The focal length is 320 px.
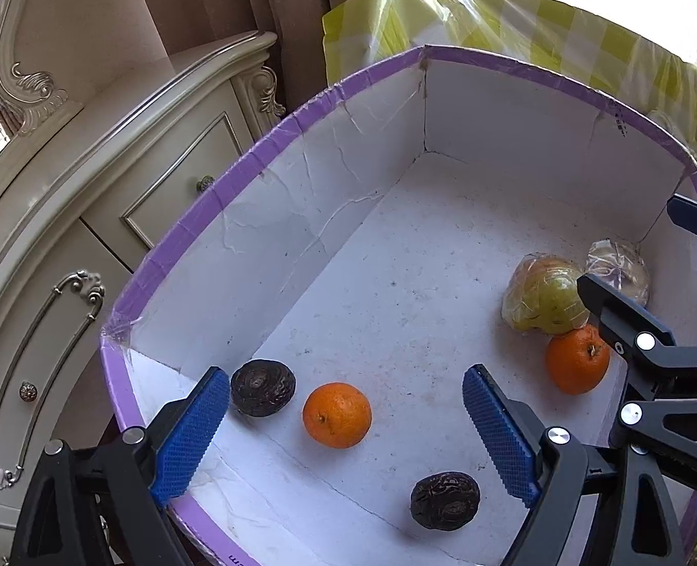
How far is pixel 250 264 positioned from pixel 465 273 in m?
0.15

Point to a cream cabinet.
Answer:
(63, 233)

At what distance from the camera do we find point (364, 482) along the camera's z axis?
6.28 inches

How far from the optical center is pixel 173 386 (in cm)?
13.6

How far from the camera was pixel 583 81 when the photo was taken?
31.8cm

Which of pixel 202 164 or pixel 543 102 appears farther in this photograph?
pixel 202 164

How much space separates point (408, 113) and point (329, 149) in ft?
0.31

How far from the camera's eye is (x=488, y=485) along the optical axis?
14.6 centimetres

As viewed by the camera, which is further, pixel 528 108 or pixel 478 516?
pixel 528 108

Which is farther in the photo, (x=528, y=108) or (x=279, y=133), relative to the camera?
(x=528, y=108)

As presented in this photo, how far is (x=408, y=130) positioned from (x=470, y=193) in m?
0.08

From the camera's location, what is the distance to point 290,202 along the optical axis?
0.18 meters

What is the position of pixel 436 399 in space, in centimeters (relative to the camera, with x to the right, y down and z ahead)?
(5.4, 7.1, 18.0)

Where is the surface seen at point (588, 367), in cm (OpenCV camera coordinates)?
(13.8, 4.8, 14.0)

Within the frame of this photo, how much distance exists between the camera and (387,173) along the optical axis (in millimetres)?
260

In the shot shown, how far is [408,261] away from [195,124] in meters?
0.33

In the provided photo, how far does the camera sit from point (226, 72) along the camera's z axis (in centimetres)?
33.9

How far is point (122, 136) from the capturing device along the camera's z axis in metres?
0.23
